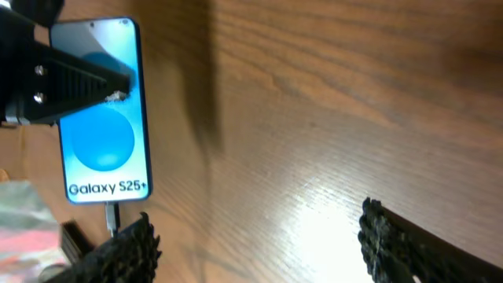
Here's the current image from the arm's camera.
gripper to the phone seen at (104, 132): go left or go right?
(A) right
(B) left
(B) left

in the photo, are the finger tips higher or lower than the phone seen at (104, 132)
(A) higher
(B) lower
(B) lower

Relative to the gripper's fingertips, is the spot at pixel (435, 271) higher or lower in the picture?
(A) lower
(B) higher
(A) lower

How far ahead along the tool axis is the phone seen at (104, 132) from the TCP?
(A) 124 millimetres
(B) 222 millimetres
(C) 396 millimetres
(A) 124 millimetres

